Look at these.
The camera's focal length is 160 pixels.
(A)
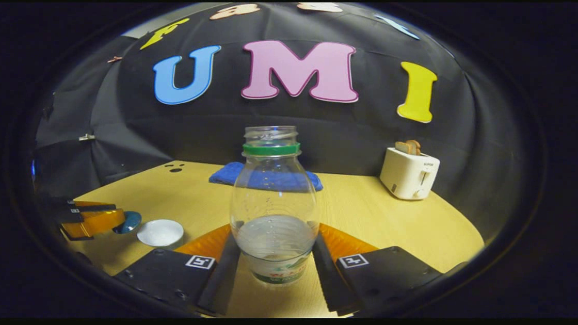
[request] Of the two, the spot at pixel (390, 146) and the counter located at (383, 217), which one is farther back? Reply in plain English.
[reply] The spot at pixel (390, 146) is deeper.
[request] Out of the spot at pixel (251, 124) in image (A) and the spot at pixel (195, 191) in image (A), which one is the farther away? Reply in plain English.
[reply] The spot at pixel (251, 124) in image (A), it's more distant.
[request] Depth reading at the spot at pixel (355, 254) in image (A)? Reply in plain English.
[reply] Estimated at 78 mm.
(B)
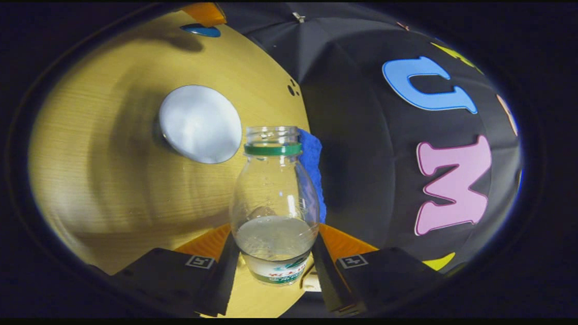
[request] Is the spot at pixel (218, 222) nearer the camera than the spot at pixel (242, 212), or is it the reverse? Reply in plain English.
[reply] The spot at pixel (242, 212) is closer.
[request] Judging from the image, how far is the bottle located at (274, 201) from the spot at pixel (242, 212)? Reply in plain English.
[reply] Best guess: 24 mm.
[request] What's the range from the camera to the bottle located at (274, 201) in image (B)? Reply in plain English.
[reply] Estimated at 91 mm.
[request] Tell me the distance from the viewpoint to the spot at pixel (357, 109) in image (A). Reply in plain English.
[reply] Estimated at 468 mm.
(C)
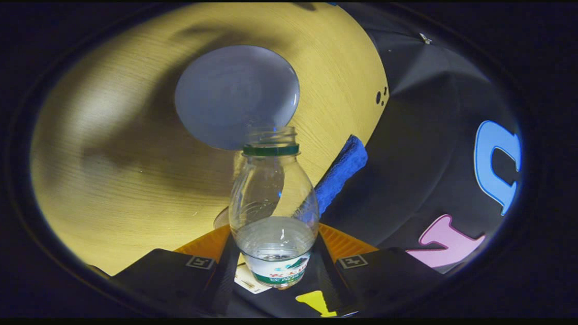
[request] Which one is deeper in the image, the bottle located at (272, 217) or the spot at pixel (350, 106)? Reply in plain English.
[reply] The spot at pixel (350, 106).
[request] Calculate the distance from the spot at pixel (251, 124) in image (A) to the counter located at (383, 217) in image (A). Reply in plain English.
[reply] Roughly 522 mm in a straight line.
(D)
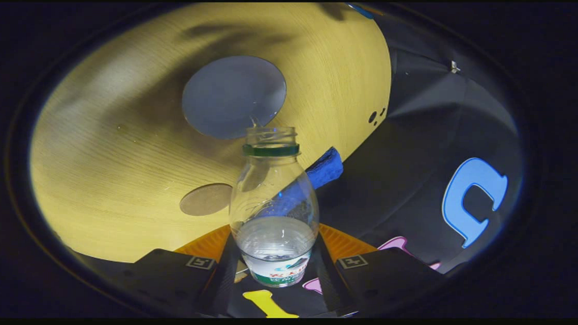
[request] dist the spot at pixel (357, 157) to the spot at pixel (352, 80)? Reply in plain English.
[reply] Close to 323 mm.
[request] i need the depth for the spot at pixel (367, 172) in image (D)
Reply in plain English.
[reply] Maybe 476 mm.
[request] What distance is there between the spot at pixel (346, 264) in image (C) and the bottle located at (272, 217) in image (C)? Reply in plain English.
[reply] About 58 mm apart.
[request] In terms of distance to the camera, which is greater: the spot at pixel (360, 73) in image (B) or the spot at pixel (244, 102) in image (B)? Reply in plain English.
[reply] That would be the spot at pixel (360, 73) in image (B).
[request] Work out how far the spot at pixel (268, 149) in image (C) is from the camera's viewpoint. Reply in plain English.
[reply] 90 mm from the camera.
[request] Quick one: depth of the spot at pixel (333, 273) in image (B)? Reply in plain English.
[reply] The depth is 62 mm.
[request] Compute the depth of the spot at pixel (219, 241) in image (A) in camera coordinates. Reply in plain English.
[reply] Its depth is about 95 mm.
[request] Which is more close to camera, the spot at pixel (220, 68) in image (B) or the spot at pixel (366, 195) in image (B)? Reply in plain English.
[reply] It's the spot at pixel (220, 68) in image (B).
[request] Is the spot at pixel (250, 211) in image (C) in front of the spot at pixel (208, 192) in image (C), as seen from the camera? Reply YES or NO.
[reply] YES.
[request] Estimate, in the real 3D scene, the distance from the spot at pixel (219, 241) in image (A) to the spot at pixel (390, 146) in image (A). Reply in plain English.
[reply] Straight line: 640 mm.
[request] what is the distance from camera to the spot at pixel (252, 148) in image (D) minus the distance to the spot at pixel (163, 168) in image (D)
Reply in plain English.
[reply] That's about -61 mm.
